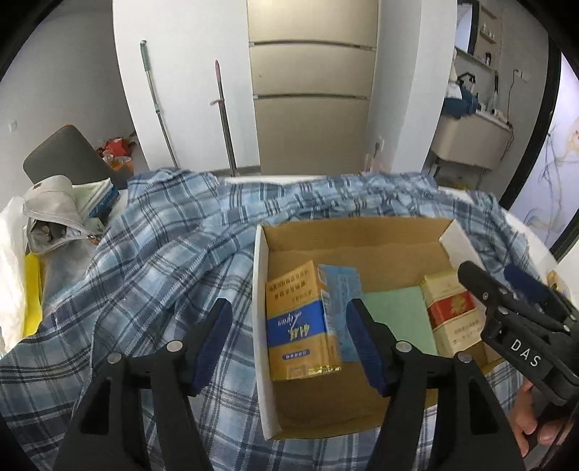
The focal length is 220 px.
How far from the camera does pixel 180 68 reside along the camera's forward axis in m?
0.922

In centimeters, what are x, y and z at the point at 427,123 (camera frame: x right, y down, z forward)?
(77.6, -68.0, 93.6)

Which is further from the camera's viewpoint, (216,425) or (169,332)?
(169,332)

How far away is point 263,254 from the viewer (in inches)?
8.21

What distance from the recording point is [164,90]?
39.73 inches

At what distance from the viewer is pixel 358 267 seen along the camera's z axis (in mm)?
225

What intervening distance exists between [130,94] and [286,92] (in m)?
1.150

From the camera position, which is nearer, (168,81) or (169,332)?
(169,332)

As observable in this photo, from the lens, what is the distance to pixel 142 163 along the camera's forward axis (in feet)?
6.192

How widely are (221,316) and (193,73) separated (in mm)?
1502

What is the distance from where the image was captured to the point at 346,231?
0.226 m

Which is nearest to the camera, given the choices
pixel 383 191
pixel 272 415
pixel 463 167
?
pixel 272 415

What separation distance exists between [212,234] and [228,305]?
153 millimetres

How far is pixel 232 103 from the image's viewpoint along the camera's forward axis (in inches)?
46.49

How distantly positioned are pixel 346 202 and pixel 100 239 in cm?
34.0

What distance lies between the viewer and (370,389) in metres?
0.147

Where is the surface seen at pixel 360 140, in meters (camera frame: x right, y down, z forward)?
(0.345, -0.507, 0.958)

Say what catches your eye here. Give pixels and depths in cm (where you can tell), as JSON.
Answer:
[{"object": "light blue pack", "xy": [342, 301]}, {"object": "gold-and-blue pack", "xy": [300, 322], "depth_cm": 15.2}]
